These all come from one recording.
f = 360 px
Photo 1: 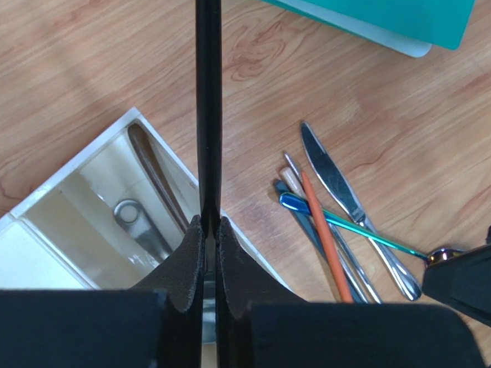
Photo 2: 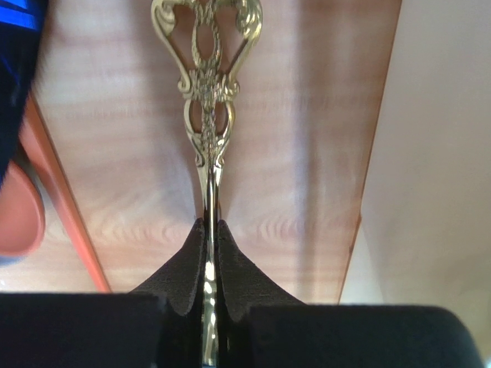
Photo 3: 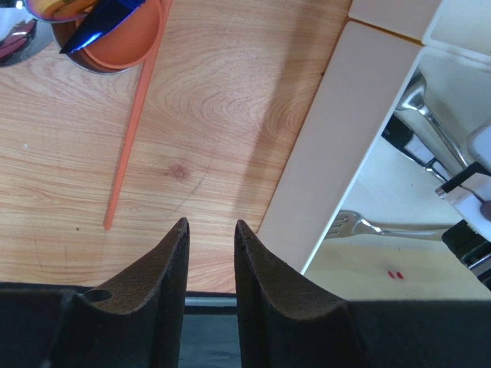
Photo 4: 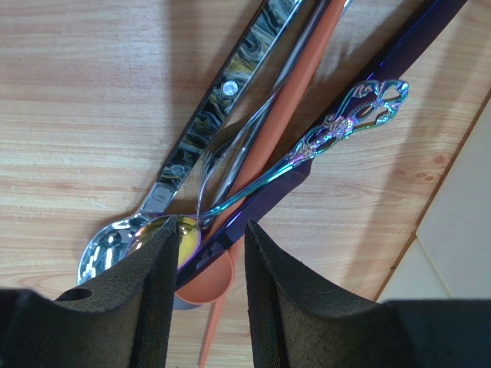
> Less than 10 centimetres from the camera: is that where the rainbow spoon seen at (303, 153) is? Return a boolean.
false
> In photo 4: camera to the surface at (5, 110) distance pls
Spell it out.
fifteen centimetres
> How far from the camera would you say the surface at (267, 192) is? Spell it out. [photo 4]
seventeen centimetres
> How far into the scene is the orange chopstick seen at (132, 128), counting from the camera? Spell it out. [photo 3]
twenty-one centimetres
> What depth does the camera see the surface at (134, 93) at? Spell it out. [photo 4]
fifteen centimetres
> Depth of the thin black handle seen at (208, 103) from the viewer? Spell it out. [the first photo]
ten centimetres
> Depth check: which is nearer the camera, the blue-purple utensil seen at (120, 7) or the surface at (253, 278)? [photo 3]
the surface at (253, 278)
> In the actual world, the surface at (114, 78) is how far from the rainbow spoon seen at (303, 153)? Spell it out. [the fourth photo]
nine centimetres
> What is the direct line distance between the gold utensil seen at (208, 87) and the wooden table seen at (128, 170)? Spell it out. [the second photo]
five centimetres
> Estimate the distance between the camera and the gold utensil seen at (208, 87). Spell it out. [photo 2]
ten centimetres
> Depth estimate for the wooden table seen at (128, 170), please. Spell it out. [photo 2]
thirteen centimetres
